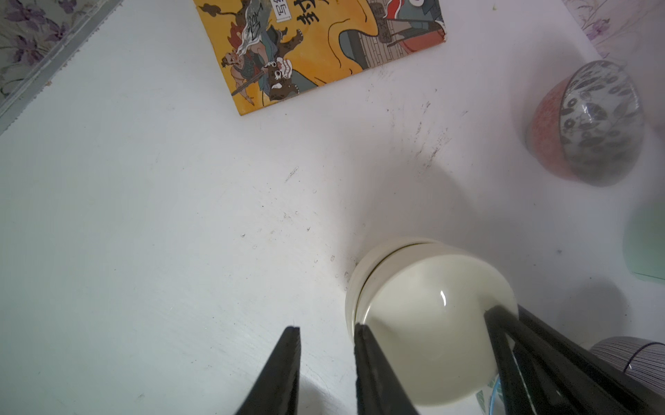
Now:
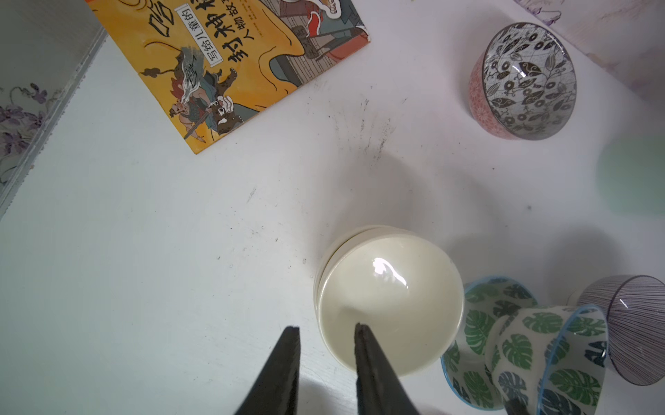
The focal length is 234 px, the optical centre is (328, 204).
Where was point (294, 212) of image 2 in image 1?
[333, 203]
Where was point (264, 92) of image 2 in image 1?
[327, 65]
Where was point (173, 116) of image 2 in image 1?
[224, 66]
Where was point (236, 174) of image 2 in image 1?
[280, 148]
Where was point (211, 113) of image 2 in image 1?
[267, 74]
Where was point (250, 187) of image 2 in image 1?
[292, 166]
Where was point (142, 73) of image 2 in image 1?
[201, 7]
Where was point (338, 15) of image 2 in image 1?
[420, 3]
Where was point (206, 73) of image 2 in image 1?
[270, 27]
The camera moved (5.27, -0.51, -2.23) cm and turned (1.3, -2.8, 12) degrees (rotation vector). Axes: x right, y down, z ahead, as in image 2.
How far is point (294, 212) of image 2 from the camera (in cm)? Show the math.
Match in image 1: (333, 203)
Lens distortion: small
Corrected for the turn = (333, 203) rotated by (-1.3, 2.8, -12) degrees = (345, 206)
Parallax in x = 345 - 294 = 51 px
Pixels from centre = 345 - 328 = 17 px
Depth = (focal length * move right - pixels from centre * move ahead) / parallax = (234 * 5.27 - 17 * (-2.23)) / 51 = (1233.18 - (-37.91)) / 51 = 1271.09 / 51 = 24.9 cm
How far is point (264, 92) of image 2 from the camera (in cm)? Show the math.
Match in image 1: (327, 65)
Lens distortion: small, but non-square pixels can throw off triangulation
Depth by eye: about 24.7 cm
